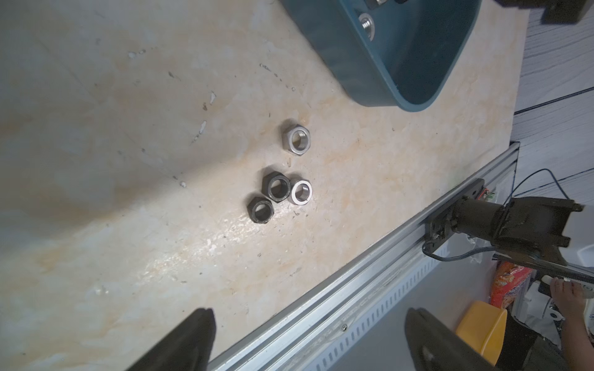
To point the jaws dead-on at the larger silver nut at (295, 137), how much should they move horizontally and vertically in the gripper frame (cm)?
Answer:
Left: 0.8 centimetres; up: 4.6 centimetres.
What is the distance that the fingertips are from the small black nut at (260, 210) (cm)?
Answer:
Approximately 10.9 centimetres.
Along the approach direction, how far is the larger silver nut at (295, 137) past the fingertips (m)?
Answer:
Approximately 0.139 metres.
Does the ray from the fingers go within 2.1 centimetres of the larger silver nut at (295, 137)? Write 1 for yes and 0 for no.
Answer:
0
